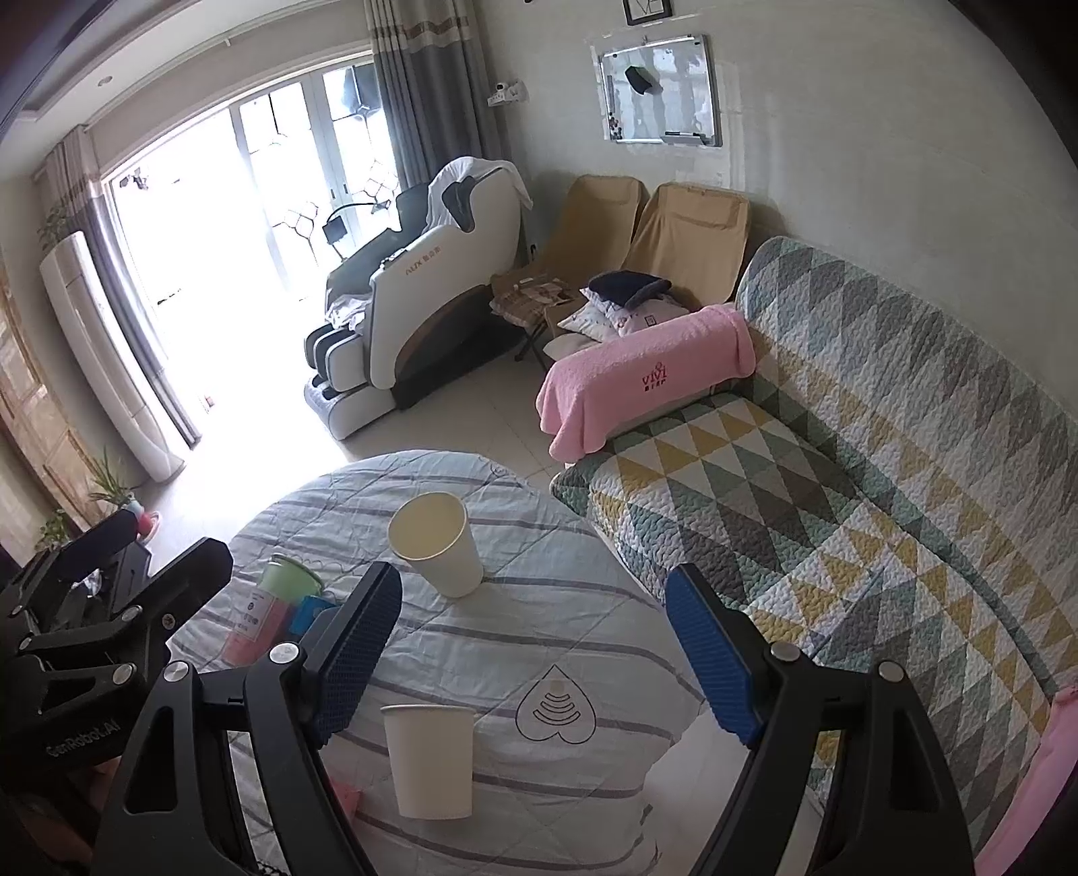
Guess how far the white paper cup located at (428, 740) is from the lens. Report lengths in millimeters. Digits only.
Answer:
237
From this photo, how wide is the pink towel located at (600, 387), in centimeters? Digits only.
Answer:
19.6
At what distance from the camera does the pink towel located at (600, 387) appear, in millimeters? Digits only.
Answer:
904
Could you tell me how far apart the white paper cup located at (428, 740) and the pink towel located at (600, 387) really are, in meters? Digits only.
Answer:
0.791
